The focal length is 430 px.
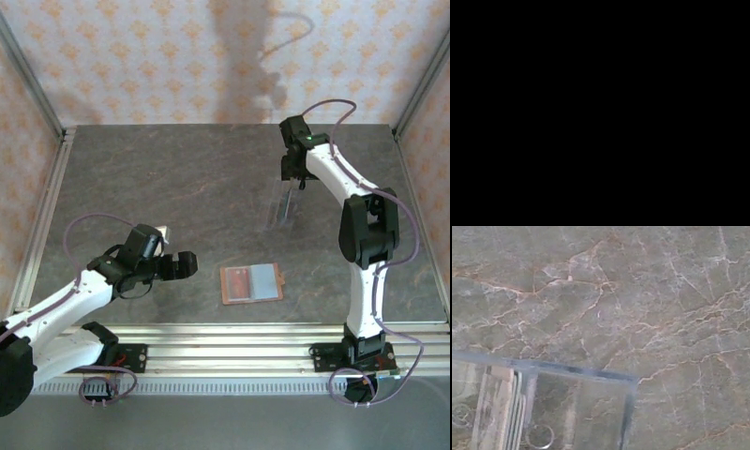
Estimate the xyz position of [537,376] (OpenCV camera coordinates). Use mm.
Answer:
(-27, 17, 184)

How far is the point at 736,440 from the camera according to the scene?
0.198 m

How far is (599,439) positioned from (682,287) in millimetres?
80

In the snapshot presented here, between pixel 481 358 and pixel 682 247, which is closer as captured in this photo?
pixel 481 358

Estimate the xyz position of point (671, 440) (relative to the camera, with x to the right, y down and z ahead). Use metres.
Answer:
(0.032, 0.047, 0.192)

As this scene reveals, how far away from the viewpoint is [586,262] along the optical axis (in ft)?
0.632

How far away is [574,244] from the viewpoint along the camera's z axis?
19.3 cm

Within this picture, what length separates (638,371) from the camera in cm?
19.2

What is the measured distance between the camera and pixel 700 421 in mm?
195

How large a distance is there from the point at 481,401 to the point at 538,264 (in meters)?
0.064

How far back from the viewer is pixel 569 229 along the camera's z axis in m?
0.193

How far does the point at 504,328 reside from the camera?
184mm

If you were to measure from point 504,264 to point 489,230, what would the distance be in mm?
16

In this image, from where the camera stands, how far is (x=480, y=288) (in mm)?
184

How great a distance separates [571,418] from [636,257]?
3.11 inches

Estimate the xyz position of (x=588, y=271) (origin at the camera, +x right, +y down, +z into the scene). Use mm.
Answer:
(-5, -30, 193)

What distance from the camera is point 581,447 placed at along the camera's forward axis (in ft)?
0.603

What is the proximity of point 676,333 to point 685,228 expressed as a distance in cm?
5.0
